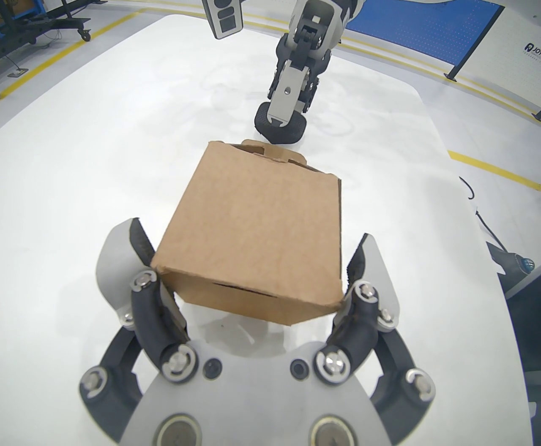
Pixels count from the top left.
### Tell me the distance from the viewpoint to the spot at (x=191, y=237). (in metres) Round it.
0.08m.

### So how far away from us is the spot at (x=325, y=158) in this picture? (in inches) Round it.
10in.

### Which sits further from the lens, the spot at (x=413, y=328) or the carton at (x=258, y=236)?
The spot at (x=413, y=328).

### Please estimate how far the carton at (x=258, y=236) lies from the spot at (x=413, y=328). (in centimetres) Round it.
17cm.

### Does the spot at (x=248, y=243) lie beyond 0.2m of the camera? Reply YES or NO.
NO.

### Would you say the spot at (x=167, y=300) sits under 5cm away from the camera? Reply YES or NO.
NO.

